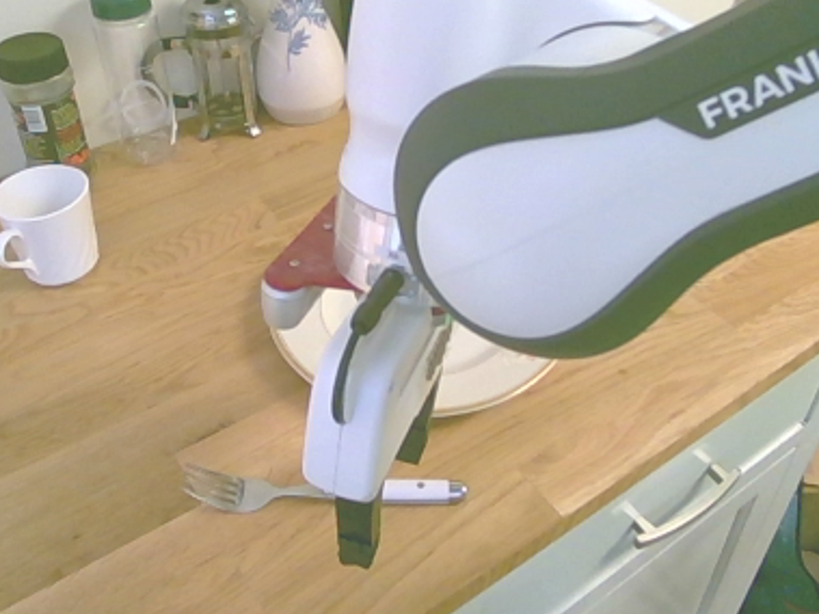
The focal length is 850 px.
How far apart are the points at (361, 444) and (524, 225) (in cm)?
16.3
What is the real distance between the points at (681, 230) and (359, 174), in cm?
17.7
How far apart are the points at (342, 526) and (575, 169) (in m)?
0.301
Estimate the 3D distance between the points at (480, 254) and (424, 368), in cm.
19.0
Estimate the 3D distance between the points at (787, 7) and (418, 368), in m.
0.258
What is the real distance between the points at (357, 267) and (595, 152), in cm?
18.3
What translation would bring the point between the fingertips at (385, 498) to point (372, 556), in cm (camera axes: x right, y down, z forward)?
-0.8, 1.7, -4.6
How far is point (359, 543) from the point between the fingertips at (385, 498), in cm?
5.2
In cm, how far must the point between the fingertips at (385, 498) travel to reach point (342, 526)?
5.8
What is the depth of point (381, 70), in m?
0.357
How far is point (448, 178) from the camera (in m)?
0.267
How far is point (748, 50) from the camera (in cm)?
22.2
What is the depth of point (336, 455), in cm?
37.9
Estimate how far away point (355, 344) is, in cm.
35.9
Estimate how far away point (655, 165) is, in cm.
23.8
